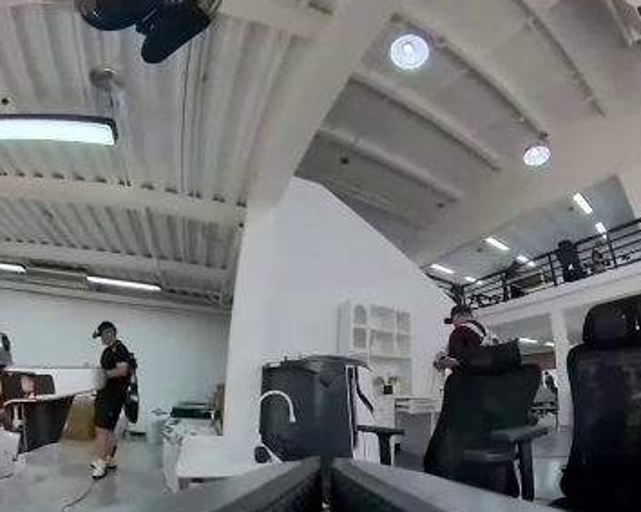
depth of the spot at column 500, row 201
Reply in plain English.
Its depth is about 20.8 feet.
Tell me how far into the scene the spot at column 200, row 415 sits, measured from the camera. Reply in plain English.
It's about 8.0 feet away.
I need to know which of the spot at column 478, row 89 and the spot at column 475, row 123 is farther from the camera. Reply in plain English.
The spot at column 475, row 123 sits farther back.
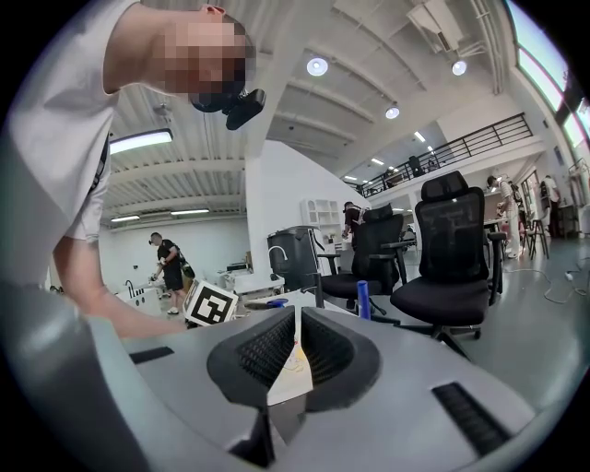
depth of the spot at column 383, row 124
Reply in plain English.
Its depth is about 15.6 feet.
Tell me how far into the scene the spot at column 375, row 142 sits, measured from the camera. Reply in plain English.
It's about 17.7 feet away.
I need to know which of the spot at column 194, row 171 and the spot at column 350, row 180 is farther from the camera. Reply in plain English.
The spot at column 350, row 180 sits farther back.
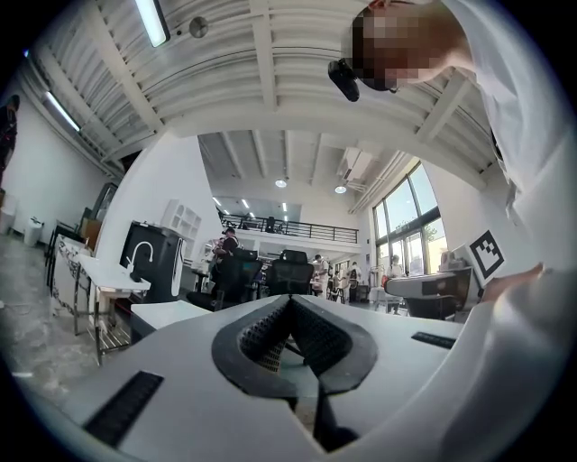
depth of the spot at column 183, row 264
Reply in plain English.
Its depth is about 8.0 feet.
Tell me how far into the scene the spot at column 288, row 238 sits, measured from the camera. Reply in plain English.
It's about 22.4 feet away.
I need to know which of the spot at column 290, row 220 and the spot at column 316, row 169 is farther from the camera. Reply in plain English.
The spot at column 290, row 220 sits farther back.
